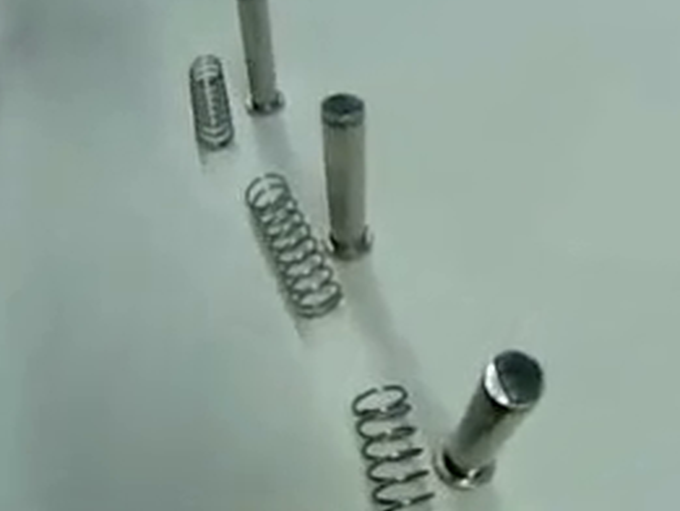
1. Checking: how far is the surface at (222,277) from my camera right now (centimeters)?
17.8cm.
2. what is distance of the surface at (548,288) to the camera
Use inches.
6.7in.
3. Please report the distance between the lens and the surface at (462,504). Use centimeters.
13.1cm.
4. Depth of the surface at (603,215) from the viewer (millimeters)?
188mm.
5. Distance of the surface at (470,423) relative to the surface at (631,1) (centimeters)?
32.8cm.
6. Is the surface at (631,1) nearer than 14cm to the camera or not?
No.
